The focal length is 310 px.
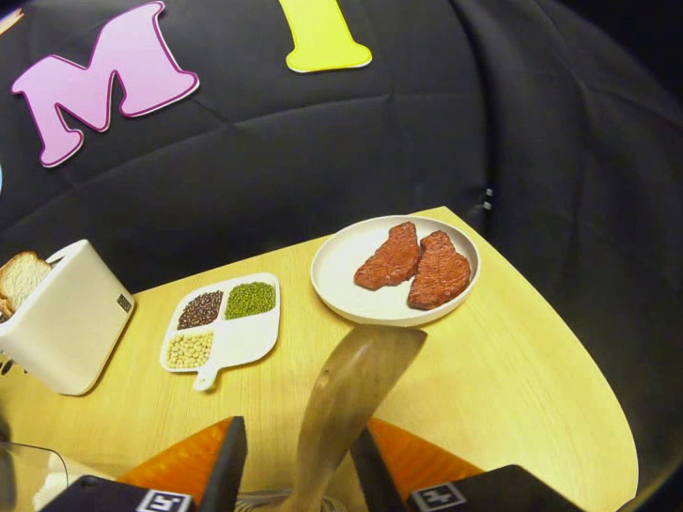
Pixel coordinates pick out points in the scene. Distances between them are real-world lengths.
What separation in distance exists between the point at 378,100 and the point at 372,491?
0.636 m

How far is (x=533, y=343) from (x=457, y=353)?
0.081 metres

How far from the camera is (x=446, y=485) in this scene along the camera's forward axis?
0.061 metres

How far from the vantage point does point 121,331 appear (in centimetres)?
36.9

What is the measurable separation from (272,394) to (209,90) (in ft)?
1.771

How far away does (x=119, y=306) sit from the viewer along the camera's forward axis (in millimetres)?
380

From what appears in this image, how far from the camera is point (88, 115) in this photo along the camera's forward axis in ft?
1.135

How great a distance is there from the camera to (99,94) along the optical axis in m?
0.334

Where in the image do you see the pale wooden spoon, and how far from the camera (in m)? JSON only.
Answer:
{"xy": [337, 411], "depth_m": 0.080}

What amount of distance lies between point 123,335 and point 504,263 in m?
0.560

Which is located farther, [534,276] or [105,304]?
[534,276]

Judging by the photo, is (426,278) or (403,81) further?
(403,81)

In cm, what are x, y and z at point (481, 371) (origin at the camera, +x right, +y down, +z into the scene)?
(12.8, 10.9, 22.7)

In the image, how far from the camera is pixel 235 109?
1.496ft

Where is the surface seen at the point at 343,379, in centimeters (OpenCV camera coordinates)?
(0.2, 4.0, 8.1)

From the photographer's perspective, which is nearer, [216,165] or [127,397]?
[127,397]

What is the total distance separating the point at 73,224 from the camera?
435 mm

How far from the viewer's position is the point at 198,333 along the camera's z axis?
331 millimetres
